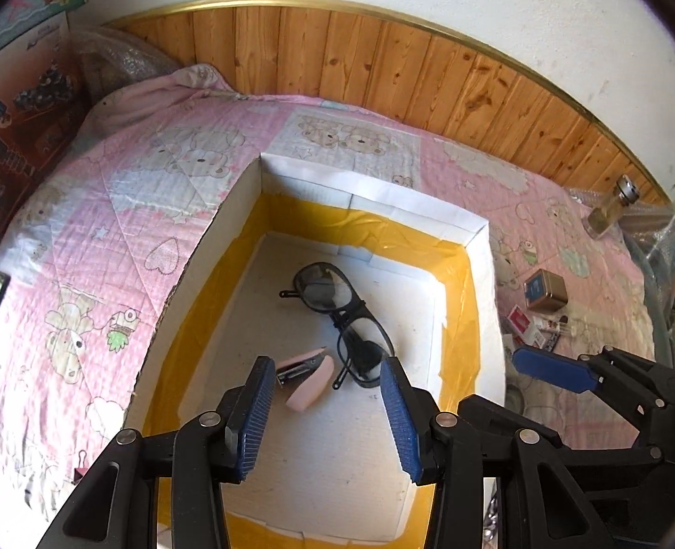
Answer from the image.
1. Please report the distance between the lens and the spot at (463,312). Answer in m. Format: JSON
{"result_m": 0.259}
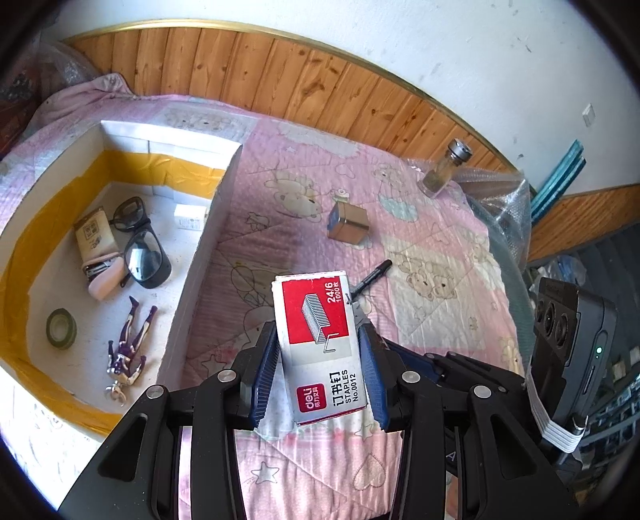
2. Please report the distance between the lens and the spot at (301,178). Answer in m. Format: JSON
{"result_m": 0.452}
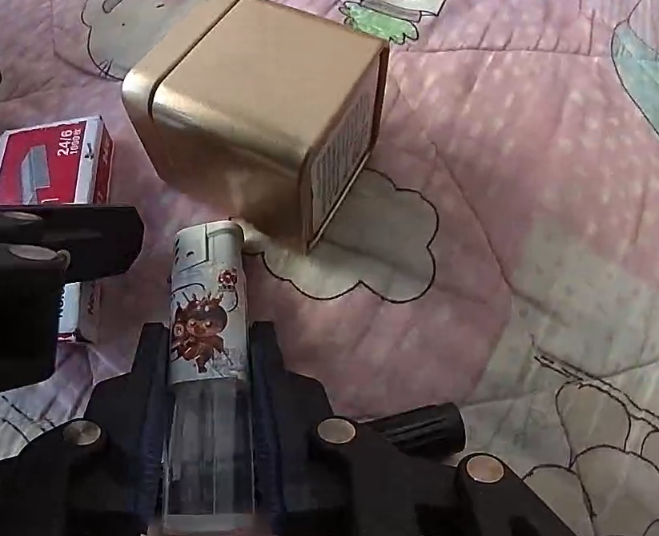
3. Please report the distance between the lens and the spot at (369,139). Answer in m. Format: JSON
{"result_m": 0.139}
